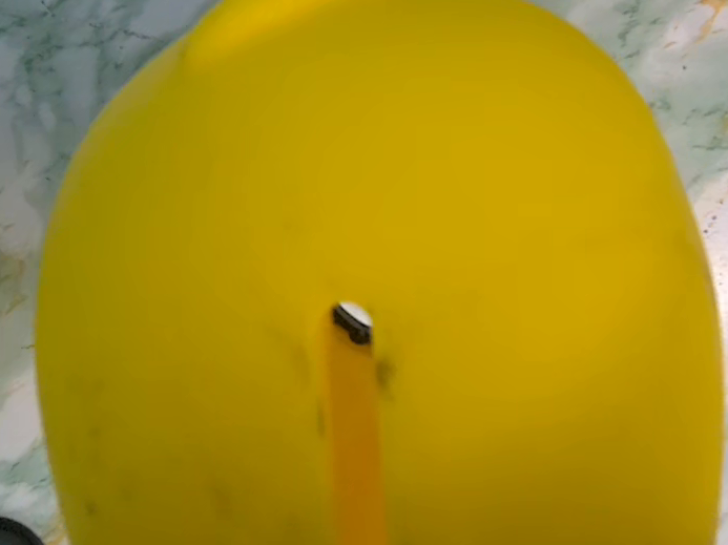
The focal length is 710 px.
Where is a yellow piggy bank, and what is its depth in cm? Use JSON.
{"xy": [381, 337], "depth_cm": 7.3}
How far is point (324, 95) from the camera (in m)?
0.078
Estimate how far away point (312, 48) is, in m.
0.081
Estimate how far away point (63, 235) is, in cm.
8.4
